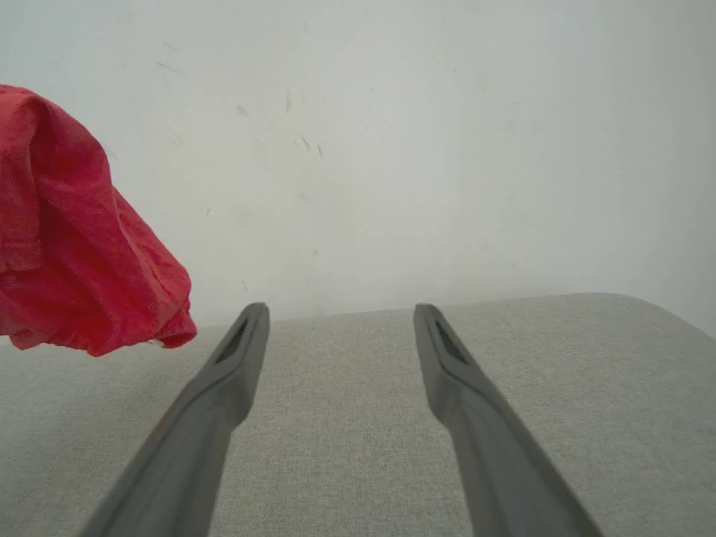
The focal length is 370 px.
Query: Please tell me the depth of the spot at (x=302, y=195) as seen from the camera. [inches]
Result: It's about 21.4 inches away.
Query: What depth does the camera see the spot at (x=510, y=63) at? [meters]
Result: Close to 0.483 meters.
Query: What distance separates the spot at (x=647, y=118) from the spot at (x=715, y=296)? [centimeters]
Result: Best guess: 38.0 centimeters.
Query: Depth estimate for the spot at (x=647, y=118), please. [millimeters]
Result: Close to 523 millimeters.
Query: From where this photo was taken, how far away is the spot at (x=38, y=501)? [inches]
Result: The camera is 9.4 inches from the spot at (x=38, y=501).
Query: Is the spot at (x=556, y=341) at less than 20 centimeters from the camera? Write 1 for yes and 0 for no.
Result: 0
